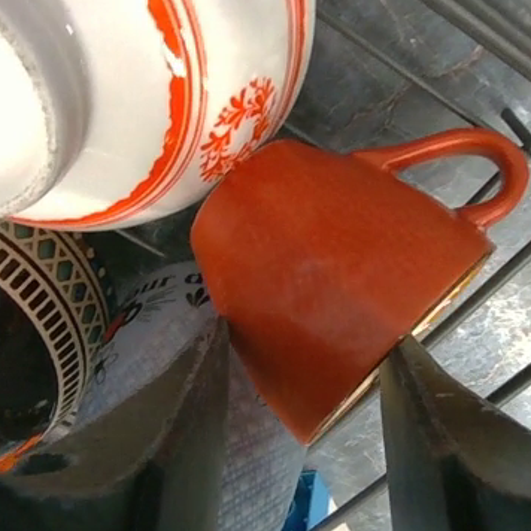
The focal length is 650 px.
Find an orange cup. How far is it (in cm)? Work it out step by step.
Location: (339, 257)
Edges: (256, 152), (433, 316)
Apparent size = √((433 − 256)² + (316 − 152)²) = 241 px
Actual size ≈ 5.0 cm
Distance = focal length × actual size / apparent size = 650 × 5.0 / 241 = 13.5 cm
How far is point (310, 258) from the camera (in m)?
0.126
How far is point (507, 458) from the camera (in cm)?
7.2
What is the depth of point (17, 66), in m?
0.097
